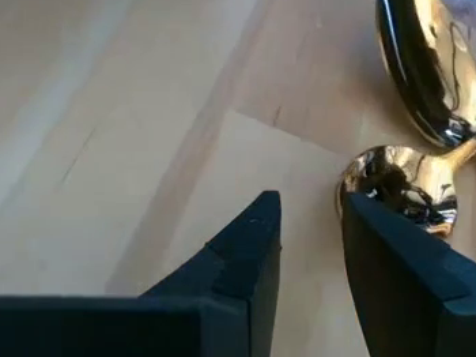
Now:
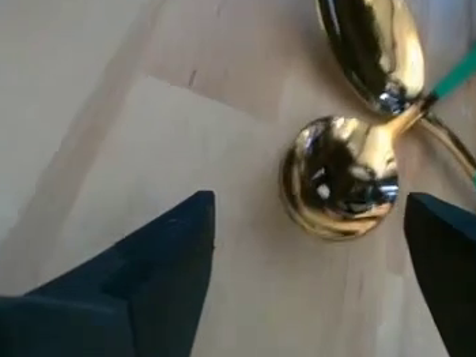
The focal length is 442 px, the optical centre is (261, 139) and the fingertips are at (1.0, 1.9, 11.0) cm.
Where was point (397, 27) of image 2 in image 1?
[459, 69]
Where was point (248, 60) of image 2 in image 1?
[323, 100]
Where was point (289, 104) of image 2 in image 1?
[362, 139]
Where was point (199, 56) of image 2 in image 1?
[283, 98]
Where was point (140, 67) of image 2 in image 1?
[232, 106]
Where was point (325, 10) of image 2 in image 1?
[391, 53]
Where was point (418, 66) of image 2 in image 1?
out of view
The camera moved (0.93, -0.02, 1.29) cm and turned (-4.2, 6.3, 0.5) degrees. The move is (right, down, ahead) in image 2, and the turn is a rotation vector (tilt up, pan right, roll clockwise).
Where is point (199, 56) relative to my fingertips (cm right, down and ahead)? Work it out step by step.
In image 1: (283, 98)
Lens distortion: small
With the camera's turn undone = (283, 98) rotated by (4.2, -6.3, -0.5) degrees = (234, 65)
Shift in x = 234 - 199 = 35 px
Pixels from centre = 234 - 261 = -27 px
Depth = (focal length × move right - pixels from centre × move ahead) / shift = (442 × 0.93 - (-27) × 1.29) / 35 = (411.06 - (-34.83)) / 35 = 445.89 / 35 = 12.7 cm
Right of the camera = (x - centre x) × depth / focal length = (199 - 261) × 12.7 / 442 = -1.8 cm
Down from the camera = (y - centre y) × depth / focal length = (56 - 139) × 12.7 / 442 = -2.4 cm
Offset = (right, down, depth) - fingertips = (-1.8, -2.4, 12.7) - (1.0, 1.9, 11.0) = (-2.8, -4.3, 1.7) cm
If I closed now, would that point be between the fingertips? no
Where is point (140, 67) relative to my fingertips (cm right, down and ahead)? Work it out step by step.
In image 1: (232, 106)
Lens distortion: small
With the camera's turn undone = (232, 106) rotated by (4.2, -6.3, -0.5) degrees = (182, 73)
Shift in x = 182 - 140 = 42 px
Pixels from centre = 182 - 261 = -79 px
Depth = (focal length × move right - pixels from centre × move ahead) / shift = (442 × 0.93 - (-79) × 1.29) / 42 = (411.06 - (-101.91)) / 42 = 512.97 / 42 = 12.2 cm
Right of the camera = (x - centre x) × depth / focal length = (140 - 261) × 12.2 / 442 = -3.3 cm
Down from the camera = (y - centre y) × depth / focal length = (67 - 139) × 12.2 / 442 = -2.0 cm
Offset = (right, down, depth) - fingertips = (-3.3, -2.0, 12.2) - (1.0, 1.9, 11.0) = (-4.3, -3.9, 1.2) cm
If I closed now, would that point be between the fingertips? no
